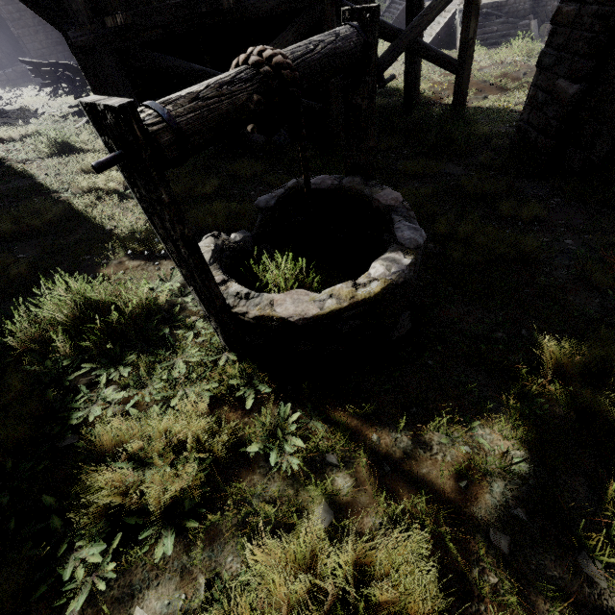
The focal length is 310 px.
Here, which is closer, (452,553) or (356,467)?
(452,553)

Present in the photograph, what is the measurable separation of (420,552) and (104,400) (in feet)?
6.93

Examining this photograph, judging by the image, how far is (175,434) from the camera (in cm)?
190

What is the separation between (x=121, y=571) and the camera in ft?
4.76

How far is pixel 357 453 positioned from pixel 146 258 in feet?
11.4

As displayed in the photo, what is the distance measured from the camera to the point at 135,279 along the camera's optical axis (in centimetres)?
353

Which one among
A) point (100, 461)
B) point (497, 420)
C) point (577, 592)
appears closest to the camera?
point (577, 592)

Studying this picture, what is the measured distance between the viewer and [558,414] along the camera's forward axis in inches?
84.0

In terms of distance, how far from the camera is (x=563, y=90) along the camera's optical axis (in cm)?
585

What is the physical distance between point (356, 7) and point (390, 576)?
11.3ft

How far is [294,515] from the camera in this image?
1.51 meters

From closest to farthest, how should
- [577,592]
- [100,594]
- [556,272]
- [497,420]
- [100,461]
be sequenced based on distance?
[577,592]
[100,594]
[100,461]
[497,420]
[556,272]

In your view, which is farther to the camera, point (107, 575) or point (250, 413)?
point (250, 413)

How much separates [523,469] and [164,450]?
215cm

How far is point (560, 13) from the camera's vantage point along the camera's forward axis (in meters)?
5.69

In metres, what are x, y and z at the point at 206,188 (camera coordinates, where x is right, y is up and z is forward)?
(-1.91, 2.23, 5.79)

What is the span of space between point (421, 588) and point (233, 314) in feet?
5.78

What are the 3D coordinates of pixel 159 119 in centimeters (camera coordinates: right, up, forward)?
(-64, 81, 133)

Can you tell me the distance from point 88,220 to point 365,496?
5312 millimetres

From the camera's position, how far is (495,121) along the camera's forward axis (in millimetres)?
10000

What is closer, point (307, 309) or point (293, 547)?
point (293, 547)

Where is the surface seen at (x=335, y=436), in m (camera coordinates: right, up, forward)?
(0.18, -0.84, 2.00)

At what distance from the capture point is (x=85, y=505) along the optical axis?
1.68 meters
